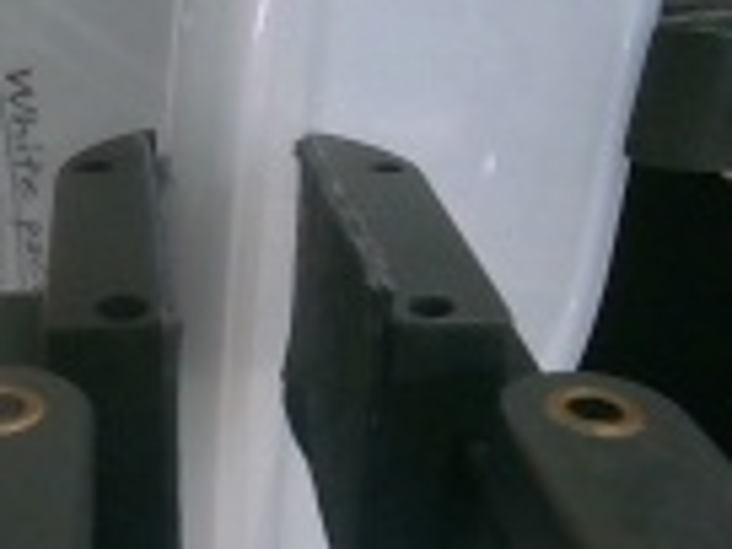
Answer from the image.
How much distance separates the camera from the spot at (x=110, y=250)? Answer: Maybe 91 millimetres.
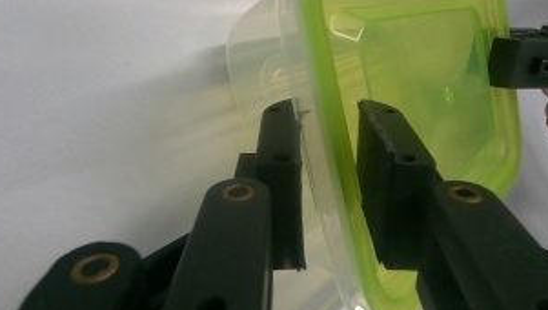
How much distance separates the camera from the spot at (x=352, y=159)? Answer: Maybe 103 millimetres.
